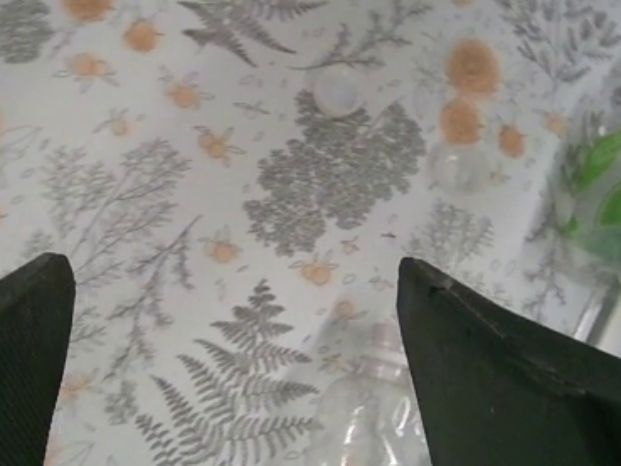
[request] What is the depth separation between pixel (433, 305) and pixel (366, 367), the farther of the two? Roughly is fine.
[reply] roughly 11 inches
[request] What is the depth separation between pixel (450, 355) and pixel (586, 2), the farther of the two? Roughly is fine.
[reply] roughly 15 inches
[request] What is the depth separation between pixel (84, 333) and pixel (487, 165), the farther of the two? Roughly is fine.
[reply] roughly 4 inches
